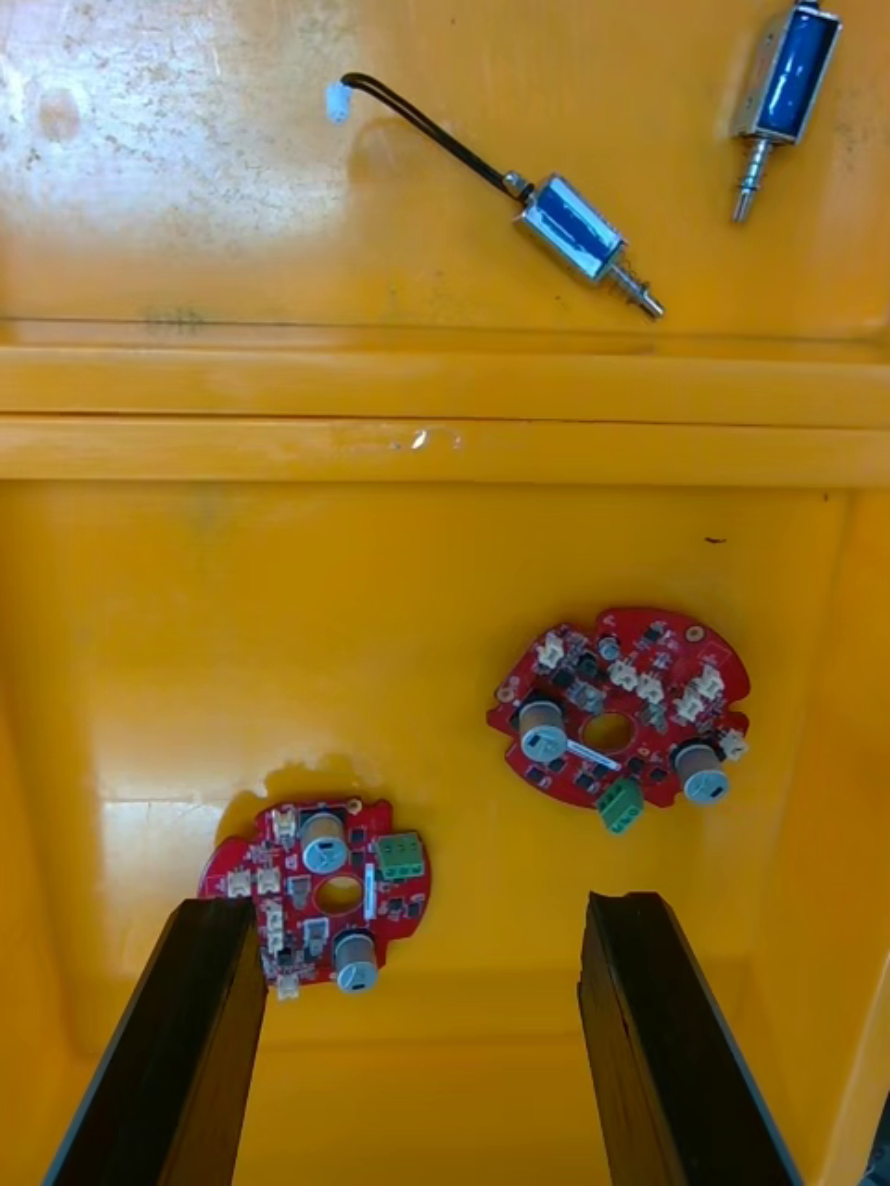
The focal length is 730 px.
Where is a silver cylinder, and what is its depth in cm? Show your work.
Pixel: (353, 957)
Edge pixels: (334, 962), (375, 962)
Size in the image = 375 - 334 = 41 px
Real size ≈ 1.6 cm
Depth = focal length × real size / size in the image = 730 × 1.6 / 41 = 28.5 cm
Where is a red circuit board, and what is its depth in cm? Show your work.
Pixel: (675, 653)
Edge pixels: (492, 707), (731, 707)
Size in the image = 731 - 492 = 239 px
Real size ≈ 8.7 cm
Depth = focal length × real size / size in the image = 730 × 8.7 / 239 = 26.6 cm
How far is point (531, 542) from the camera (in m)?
0.252
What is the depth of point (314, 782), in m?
0.280
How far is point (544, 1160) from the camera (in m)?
0.304
